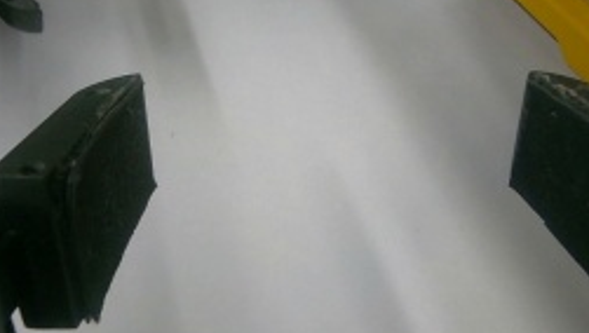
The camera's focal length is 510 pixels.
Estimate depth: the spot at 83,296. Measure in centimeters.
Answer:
7.6 cm.
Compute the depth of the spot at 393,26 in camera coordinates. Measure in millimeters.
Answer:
257 mm.
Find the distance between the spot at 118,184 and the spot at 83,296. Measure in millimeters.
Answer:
20 mm.
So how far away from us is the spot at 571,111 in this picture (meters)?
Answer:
0.086 m.
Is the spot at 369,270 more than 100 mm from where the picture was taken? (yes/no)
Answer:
Yes.
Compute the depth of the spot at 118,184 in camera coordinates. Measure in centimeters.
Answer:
8.7 cm.
